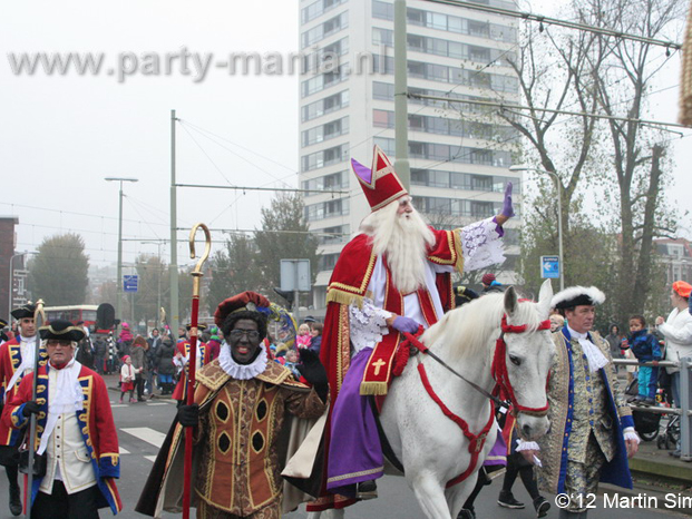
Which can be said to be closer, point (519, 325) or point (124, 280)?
point (519, 325)

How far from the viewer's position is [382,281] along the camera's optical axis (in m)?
5.52

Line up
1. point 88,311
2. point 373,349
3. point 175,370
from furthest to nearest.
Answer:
1. point 88,311
2. point 175,370
3. point 373,349

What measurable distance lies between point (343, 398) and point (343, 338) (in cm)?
52

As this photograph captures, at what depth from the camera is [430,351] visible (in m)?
5.01

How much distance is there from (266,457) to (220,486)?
0.33m

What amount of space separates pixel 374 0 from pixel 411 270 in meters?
58.9

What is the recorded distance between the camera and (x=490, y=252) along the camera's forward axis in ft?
18.5

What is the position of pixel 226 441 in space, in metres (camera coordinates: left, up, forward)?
(0.74, -1.12, 4.72)

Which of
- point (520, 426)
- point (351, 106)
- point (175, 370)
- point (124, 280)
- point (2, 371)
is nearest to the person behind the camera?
point (520, 426)

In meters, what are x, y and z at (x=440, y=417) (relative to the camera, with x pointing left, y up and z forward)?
(-0.59, -0.99, 4.77)

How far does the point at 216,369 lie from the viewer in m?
4.88

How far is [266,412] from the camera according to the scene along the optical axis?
482 centimetres

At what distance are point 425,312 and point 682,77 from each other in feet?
12.0

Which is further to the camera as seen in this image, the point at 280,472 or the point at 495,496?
the point at 495,496

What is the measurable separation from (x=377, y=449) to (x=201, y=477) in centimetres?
113

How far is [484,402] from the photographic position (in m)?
4.86

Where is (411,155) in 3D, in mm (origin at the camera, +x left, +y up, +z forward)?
(-5457, 8643, 63281)

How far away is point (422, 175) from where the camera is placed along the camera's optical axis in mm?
63613

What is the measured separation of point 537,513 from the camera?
7.39 metres

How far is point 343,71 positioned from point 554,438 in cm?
6077

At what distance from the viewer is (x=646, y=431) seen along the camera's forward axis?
8125 millimetres

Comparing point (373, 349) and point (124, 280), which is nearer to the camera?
point (373, 349)
